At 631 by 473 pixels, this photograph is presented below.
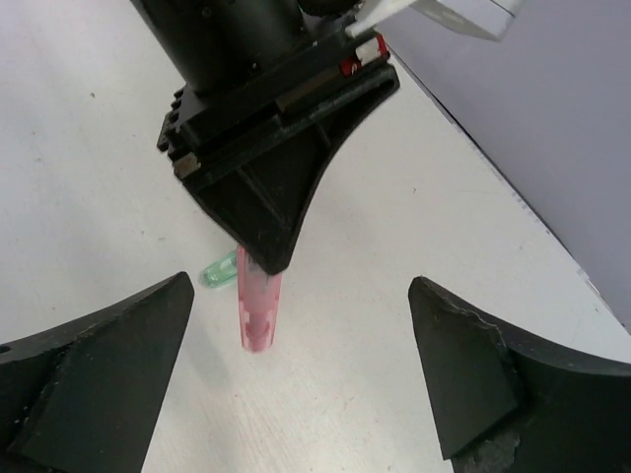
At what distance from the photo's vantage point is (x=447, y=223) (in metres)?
0.516

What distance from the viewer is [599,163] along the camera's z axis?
52.7 cm

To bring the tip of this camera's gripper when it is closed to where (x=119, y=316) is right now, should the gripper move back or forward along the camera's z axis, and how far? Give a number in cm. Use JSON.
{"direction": "back", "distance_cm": 5.1}

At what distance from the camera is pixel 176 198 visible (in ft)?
1.318

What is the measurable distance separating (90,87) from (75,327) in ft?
1.456

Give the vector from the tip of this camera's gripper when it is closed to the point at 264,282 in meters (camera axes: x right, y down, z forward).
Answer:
(-0.024, 0.007, 0.080)

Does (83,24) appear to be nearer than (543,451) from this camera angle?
No

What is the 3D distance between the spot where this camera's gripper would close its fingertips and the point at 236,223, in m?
0.059

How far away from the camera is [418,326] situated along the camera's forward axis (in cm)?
13.7

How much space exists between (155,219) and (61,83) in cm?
20.3

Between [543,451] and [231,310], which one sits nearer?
[543,451]

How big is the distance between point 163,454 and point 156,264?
16.1 centimetres

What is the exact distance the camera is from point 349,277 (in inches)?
16.69

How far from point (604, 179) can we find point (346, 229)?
37.9 cm

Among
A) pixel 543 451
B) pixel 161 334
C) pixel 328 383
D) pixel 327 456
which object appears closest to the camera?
pixel 543 451

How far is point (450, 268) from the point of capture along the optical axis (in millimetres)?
478

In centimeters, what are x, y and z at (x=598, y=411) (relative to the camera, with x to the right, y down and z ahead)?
(3.9, 2.3, 5.2)

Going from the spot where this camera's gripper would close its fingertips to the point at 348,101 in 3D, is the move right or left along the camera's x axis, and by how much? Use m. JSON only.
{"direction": "right", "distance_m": 0.020}

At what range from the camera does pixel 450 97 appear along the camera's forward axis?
67.7 cm

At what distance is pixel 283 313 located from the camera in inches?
14.90

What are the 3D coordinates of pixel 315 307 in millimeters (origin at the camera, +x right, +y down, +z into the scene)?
(-1, 66, 393)

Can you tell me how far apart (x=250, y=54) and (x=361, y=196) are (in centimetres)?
35.6

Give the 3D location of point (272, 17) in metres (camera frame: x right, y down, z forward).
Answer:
(-0.016, -0.083, 0.141)

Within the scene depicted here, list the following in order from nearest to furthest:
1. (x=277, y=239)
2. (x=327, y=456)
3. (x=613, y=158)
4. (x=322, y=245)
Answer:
(x=277, y=239)
(x=327, y=456)
(x=322, y=245)
(x=613, y=158)

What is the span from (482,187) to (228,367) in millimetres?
451

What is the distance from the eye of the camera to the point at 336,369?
36.8cm

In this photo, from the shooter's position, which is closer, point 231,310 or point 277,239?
point 277,239
